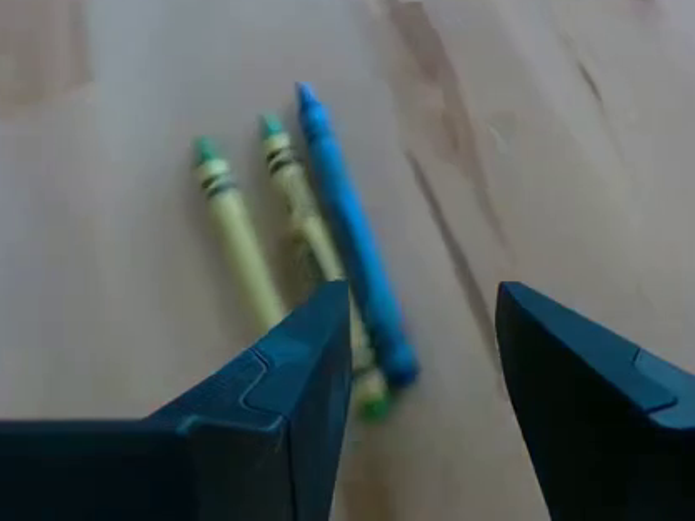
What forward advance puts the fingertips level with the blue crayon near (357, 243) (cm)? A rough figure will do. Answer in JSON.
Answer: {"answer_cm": 3}
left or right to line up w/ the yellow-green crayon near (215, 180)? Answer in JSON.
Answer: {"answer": "left"}
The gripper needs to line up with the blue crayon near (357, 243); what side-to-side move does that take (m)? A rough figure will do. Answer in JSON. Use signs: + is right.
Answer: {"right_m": -0.02}
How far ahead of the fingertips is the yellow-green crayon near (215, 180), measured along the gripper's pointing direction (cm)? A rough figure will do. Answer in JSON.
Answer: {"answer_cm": 5}
